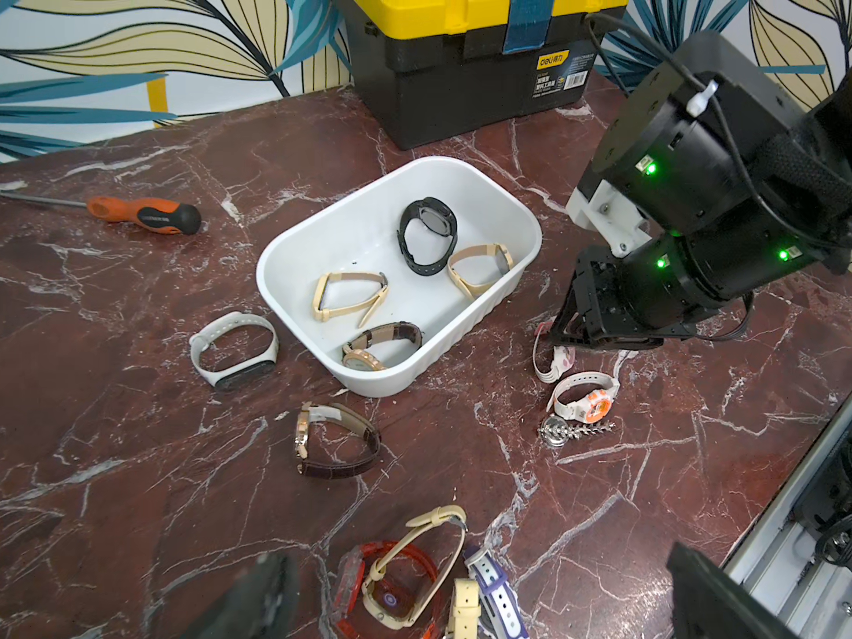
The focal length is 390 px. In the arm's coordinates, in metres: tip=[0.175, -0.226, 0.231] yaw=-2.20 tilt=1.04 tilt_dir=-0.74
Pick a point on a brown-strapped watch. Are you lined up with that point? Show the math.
Brown-strapped watch: at (337, 413)
Where the gripper would land, going straight down: (428, 590)
Offset right in the picture ≈ -0.081 m
Offset up in the picture ≈ 0.117 m
Picture right, in the arm's axes = (cos(yaw), sin(yaw)) = (cos(-2.20), sin(-2.20)) = (-0.589, -0.808)
Picture up, in the arm's axes = (-sin(yaw), cos(yaw)) = (0.808, -0.589)
Move = offset right × picture right + offset up × picture up = -0.081 × (-0.589, -0.808) + 0.117 × (0.808, -0.589) = (0.142, -0.003) m
Goal = tip + move = (0.175, -0.226) + (0.142, -0.003) = (0.317, -0.229) m
Length of the move = √(0.142² + (-0.003)²) = 0.142 m
Lined up (within 0.02 m)? 0.142 ≥ 0.02, so no
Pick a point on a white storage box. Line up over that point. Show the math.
White storage box: at (349, 237)
Where the gripper would land, going straight down: (428, 590)
Offset right in the picture ≈ -0.099 m
Offset up in the picture ≈ 0.287 m
Picture right, in the arm's axes = (cos(yaw), sin(yaw)) = (cos(-2.20), sin(-2.20)) = (-0.589, -0.808)
Picture up, in the arm's axes = (-sin(yaw), cos(yaw)) = (0.808, -0.589)
Move = offset right × picture right + offset up × picture up = -0.099 × (-0.589, -0.808) + 0.287 × (0.808, -0.589) = (0.290, -0.089) m
Goal = tip + move = (0.175, -0.226) + (0.290, -0.089) = (0.465, -0.315) m
Length of the move = √(0.290² + (-0.089)²) = 0.303 m
Lined up before moving (within 0.02 m)? 0.303 ≥ 0.02, so no
